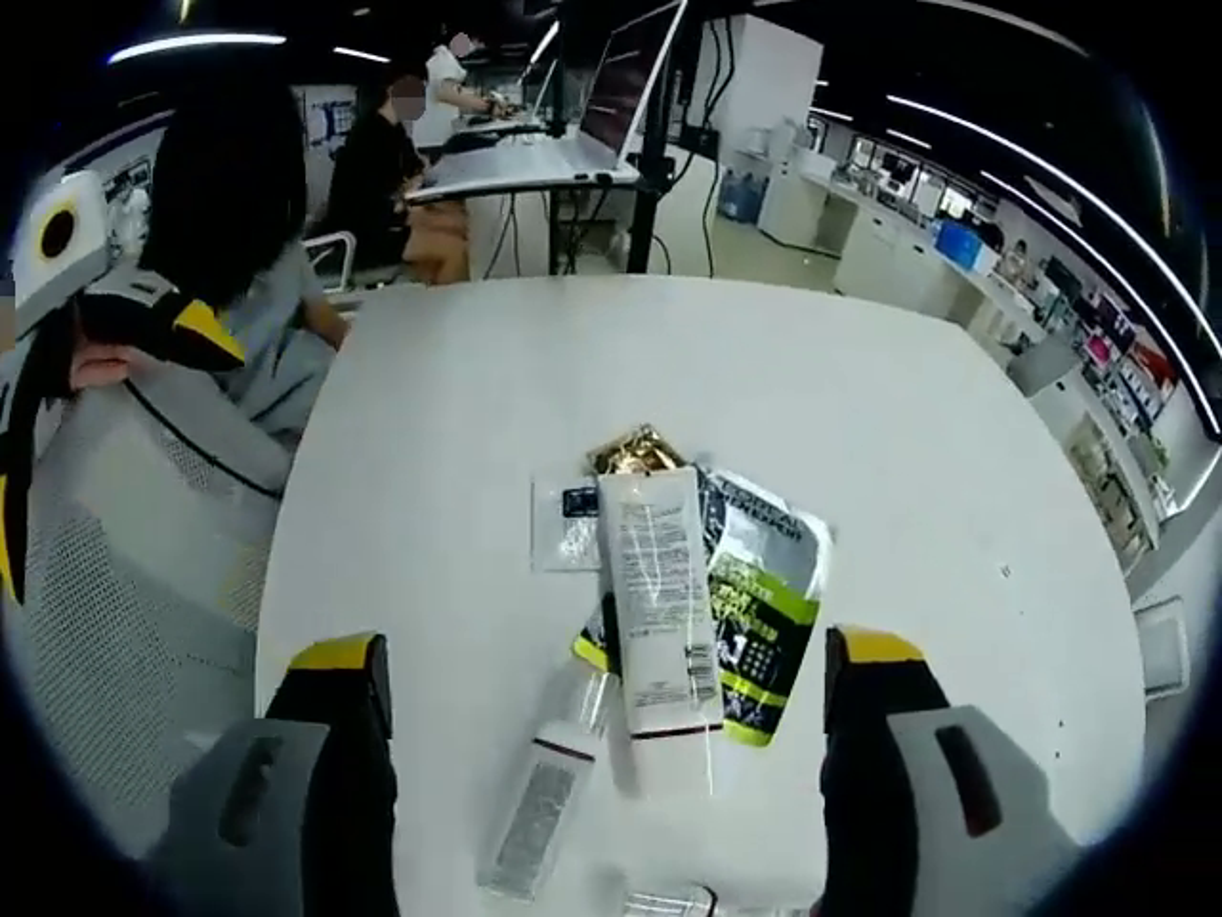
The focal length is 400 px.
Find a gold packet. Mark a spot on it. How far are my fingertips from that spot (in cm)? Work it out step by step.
Where the fingertips would meet: at (640, 621), depth ≈ 12.8 cm
Gold packet: at (638, 453), depth ≈ 27.4 cm
Ahead = object depth - fingertip depth = 27.4 - 12.8 = 14.6 cm
Right of the fingertips ≈ 1.0 cm
Down from the fingertips ≈ -5.8 cm
Straight-line distance = √(ahead² + right² + down²) = √(14.6² + 1.0² + (-5.8)²) = 15.7 cm
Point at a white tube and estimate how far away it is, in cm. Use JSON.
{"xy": [652, 511], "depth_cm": 22.7}
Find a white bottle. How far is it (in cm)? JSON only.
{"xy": [579, 736], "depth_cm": 13.8}
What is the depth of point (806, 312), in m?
0.47
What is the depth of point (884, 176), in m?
3.19
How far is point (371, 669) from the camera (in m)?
0.07
